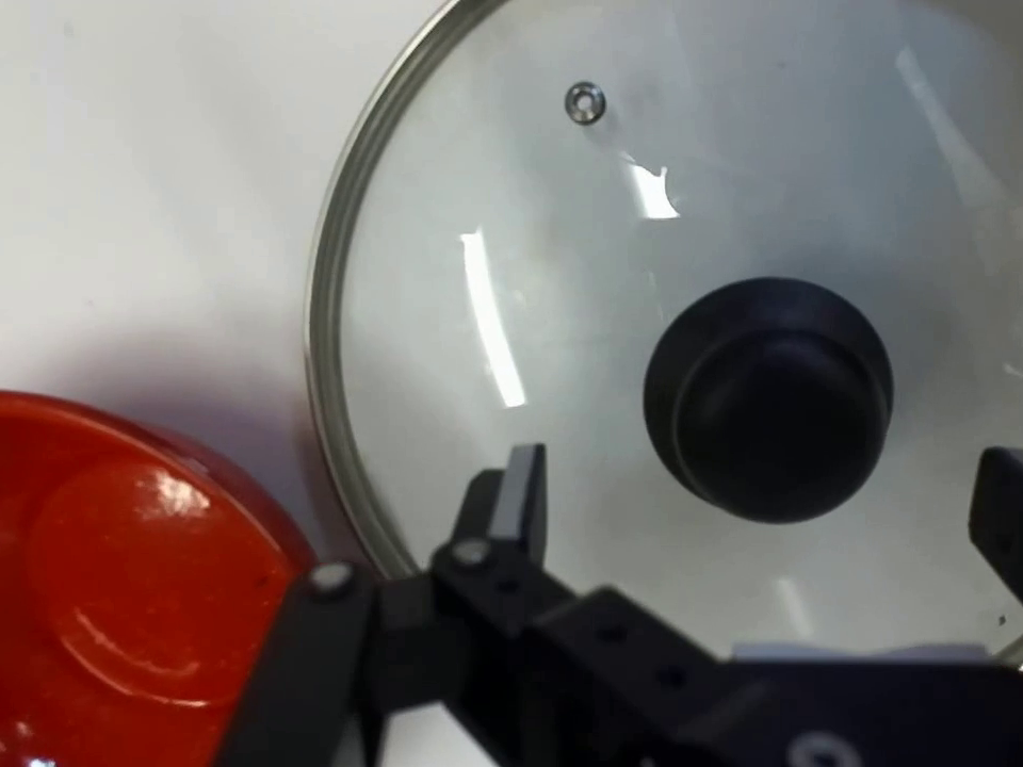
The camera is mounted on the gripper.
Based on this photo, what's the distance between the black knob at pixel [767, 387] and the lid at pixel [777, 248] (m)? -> about 0.060 meters
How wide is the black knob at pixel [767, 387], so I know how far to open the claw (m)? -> about 0.056 meters
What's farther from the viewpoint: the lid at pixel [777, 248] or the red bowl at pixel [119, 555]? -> the red bowl
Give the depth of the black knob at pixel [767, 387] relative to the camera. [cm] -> about 17.0 centimeters
